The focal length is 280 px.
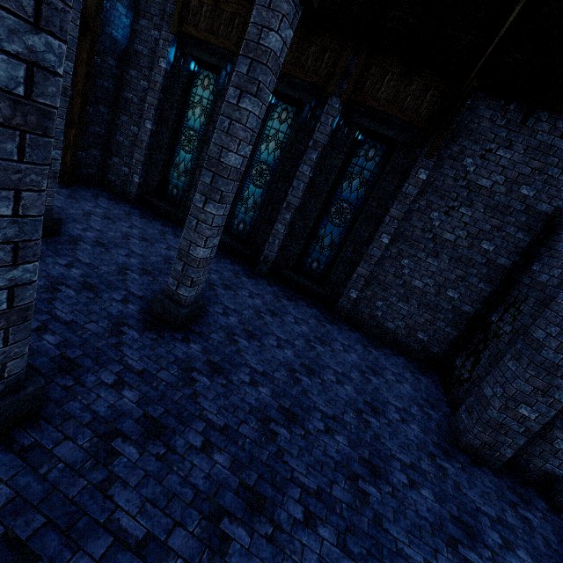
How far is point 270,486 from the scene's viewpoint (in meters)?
3.53

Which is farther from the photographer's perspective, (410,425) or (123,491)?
(410,425)

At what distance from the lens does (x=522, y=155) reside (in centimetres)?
700

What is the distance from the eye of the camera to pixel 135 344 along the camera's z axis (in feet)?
15.3

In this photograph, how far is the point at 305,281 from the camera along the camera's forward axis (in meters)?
9.54

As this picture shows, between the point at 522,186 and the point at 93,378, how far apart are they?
32.8 ft

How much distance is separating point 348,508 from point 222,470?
69.3 inches

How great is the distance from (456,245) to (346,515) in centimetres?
711

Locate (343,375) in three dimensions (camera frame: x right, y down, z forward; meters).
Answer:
(1.42, 2.15, 6.45)

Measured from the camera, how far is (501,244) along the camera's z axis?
7.54 meters

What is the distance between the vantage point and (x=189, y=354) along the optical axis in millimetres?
4996

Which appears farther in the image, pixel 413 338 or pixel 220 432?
pixel 413 338

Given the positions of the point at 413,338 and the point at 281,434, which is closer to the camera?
the point at 281,434

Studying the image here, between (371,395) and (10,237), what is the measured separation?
639 cm

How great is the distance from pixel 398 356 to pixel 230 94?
8.05 meters

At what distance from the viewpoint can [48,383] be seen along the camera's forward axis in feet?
11.5

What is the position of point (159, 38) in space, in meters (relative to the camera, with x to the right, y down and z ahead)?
(-3.97, -7.93, 9.17)

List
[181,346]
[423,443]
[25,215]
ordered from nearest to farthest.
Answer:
[25,215]
[181,346]
[423,443]

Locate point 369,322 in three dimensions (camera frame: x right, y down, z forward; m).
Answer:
(2.86, 1.32, 9.09)

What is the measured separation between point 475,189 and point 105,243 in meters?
9.81

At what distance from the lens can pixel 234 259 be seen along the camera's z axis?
10148 mm

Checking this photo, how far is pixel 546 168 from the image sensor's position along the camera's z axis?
691cm

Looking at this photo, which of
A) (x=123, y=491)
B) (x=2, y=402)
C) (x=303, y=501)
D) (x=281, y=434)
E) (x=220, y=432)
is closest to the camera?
(x=2, y=402)
